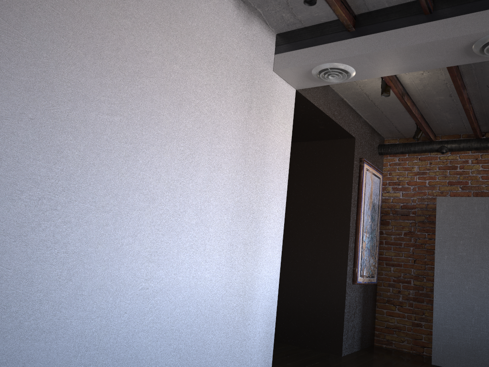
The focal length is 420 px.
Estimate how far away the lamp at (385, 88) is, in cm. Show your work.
Opposite edges: (382, 77), (382, 96)
Actual size ≈ 17.5 cm
Size in pixels = 96 − 77 = 19 px
Distance from the camera = focal length × actual size / size in pixels = 420 × 17.5 / 19 = 386.8 cm
